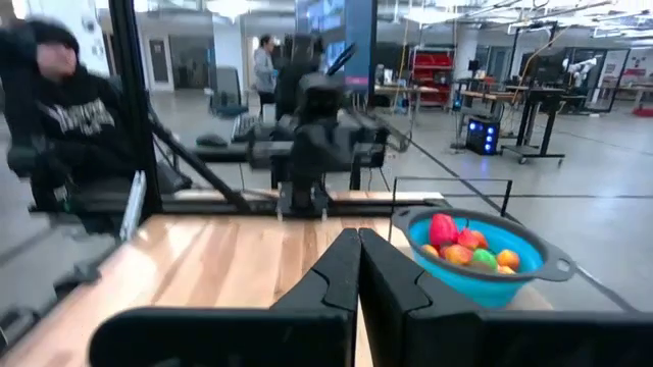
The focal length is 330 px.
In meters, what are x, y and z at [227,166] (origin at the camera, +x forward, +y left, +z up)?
(1.191, 0.356, 0.068)

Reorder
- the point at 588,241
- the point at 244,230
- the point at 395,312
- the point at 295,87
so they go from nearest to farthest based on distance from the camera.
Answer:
the point at 395,312
the point at 295,87
the point at 244,230
the point at 588,241

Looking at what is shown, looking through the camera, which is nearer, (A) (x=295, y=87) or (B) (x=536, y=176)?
(A) (x=295, y=87)

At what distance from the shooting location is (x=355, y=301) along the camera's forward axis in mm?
64

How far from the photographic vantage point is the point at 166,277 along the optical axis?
572mm

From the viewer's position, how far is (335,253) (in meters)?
0.084

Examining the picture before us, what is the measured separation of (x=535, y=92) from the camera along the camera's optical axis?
4.154 m

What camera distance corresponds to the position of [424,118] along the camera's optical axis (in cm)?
567.2

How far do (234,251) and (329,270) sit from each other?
625mm

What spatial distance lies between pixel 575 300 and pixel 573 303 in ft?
0.148

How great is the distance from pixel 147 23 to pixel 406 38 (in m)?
3.635

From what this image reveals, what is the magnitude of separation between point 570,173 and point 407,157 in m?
1.943

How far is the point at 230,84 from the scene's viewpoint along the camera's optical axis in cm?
446.8

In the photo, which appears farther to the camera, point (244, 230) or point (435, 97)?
point (435, 97)

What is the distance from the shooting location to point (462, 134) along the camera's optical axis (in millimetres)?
5316

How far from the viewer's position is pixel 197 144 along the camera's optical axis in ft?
3.821

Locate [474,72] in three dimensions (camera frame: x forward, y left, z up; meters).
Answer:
(5.135, -2.300, 1.749)
